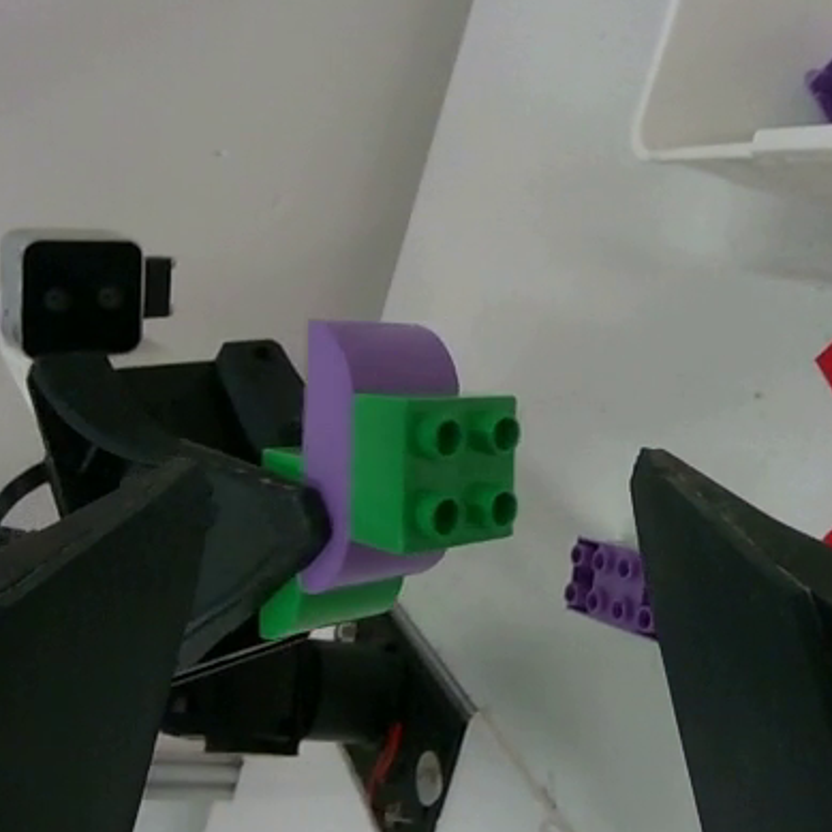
If a depth map placed the small green brick at pixel (x=433, y=460) at the distance where the purple brick at pixel (x=608, y=591) really is, would the mapped distance for the small green brick at pixel (x=433, y=460) be too high or too low?
Too high
Putting the purple brick at pixel (x=608, y=591) into the spot the small green brick at pixel (x=433, y=460) currently occupies means moving it which way in the image, right or left?
Left
Reading the image line by line, starting at the top like a page of text, which of the small green brick at pixel (x=433, y=460) or the purple brick at pixel (x=608, y=591) comes later?
The purple brick
If the items were listed from top to bottom as they appear in the image, would the purple brick at pixel (x=608, y=591) come before the small green brick at pixel (x=433, y=460)?
No
If a vertical line is drawn on the image halfway between the purple brick at pixel (x=608, y=591) and the small green brick at pixel (x=433, y=460), is the small green brick at pixel (x=433, y=460) to its left or right?
Left
